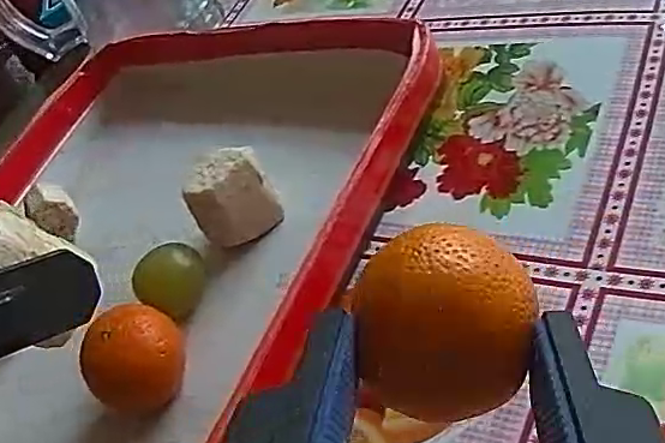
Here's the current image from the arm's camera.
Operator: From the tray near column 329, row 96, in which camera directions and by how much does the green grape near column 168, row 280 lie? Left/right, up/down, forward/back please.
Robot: 4.6 cm left, 6.6 cm down, 7.0 cm back.
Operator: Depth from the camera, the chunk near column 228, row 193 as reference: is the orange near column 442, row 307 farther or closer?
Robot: Closer.
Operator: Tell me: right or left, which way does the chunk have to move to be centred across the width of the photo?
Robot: Right.
